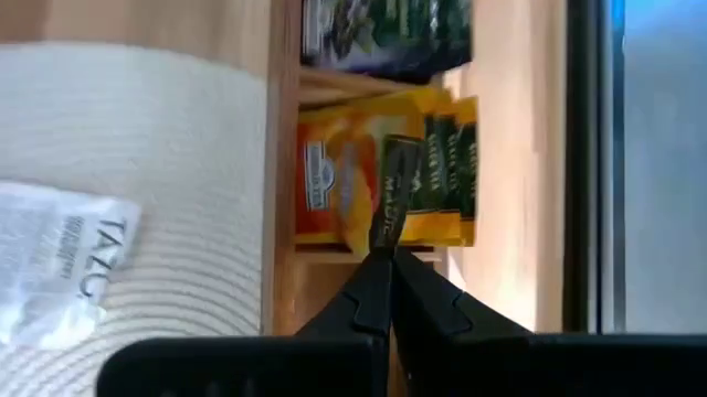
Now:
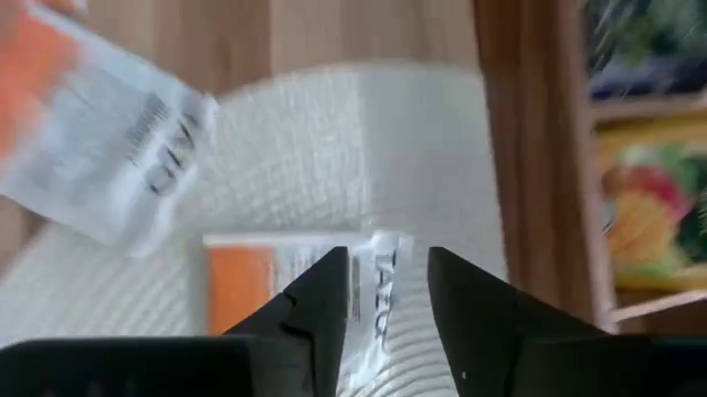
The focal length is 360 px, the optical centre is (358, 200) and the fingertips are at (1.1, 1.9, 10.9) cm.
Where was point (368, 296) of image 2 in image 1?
[84, 256]
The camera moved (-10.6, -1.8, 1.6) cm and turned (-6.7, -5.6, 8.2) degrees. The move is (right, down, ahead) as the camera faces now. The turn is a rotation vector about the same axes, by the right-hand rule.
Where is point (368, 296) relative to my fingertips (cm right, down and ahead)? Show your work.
In image 1: (84, 256)
Lens distortion: small
Without the rotation = (84, 256) rotated by (6.7, 5.6, -8.2) degrees = (146, 244)
Parallax in x = 146 - 368 = -222 px
Pixels from centre = 146 - 358 = -212 px
Depth = (focal length * move right - pixels from centre * move ahead) / parallax = (360 * (-10.6) - (-212) * 1.6) / (-222) = (-3816 - (-339.2)) / (-222) = -3476.8 / (-222) = 15.7 cm
Right of the camera = (x - centre x) * depth / focal length = (368 - 358) * 15.7 / 360 = 0.4 cm
Down from the camera = (y - centre y) * depth / focal length = (296 - 200) * 15.7 / 360 = 4.2 cm
Offset = (right, down, depth) - fingertips = (0.4, 4.2, 15.7) - (1.1, 1.9, 10.9) = (-0.7, 2.3, 4.8) cm
If I closed now, would that point be between the fingertips? no
